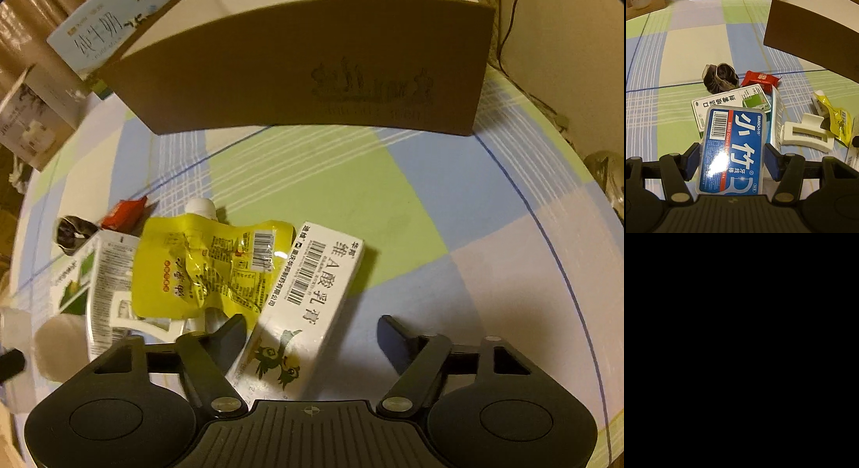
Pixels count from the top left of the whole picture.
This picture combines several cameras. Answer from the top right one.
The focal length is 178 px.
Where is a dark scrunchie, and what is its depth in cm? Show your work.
Location: (720, 79)
Edges: (702, 80), (736, 74)
Size in pixels = √((736 - 702)² + (80 - 74)²) = 35 px
Real size ≈ 5.8 cm
Depth = focal length × real size / size in pixels = 178 × 5.8 / 35 = 29.5 cm
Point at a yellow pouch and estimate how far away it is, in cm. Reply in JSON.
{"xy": [835, 119], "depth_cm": 24.4}
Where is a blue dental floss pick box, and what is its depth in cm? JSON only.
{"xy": [732, 145], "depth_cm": 13.6}
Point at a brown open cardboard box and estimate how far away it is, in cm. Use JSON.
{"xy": [833, 31], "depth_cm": 27.8}
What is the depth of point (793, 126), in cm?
25.3
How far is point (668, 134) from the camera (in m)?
0.263
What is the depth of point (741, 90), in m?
0.280
